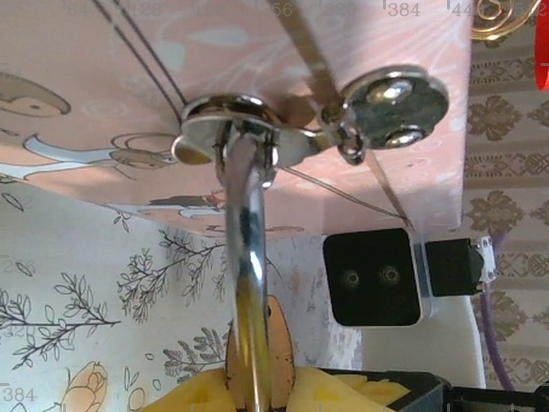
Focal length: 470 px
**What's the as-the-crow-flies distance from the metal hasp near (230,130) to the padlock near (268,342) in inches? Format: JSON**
{"value_in": 1.3}

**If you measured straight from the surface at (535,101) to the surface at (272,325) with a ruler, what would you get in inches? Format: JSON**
{"value_in": 28.1}

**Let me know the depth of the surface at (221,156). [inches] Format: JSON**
{"value_in": 2.8}

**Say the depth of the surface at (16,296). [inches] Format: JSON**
{"value_in": 4.4}

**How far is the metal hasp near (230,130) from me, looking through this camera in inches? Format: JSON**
{"value_in": 2.7}

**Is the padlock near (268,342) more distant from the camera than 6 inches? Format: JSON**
{"value": false}

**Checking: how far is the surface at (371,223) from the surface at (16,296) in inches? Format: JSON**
{"value_in": 4.3}

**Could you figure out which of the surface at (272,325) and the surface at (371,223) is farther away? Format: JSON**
{"value": "surface at (371,223)"}

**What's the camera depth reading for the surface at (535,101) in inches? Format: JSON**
{"value_in": 26.7}

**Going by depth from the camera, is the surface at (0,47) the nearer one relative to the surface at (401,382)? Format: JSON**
{"value": true}

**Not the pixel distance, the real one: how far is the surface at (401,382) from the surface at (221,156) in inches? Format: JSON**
{"value_in": 5.0}

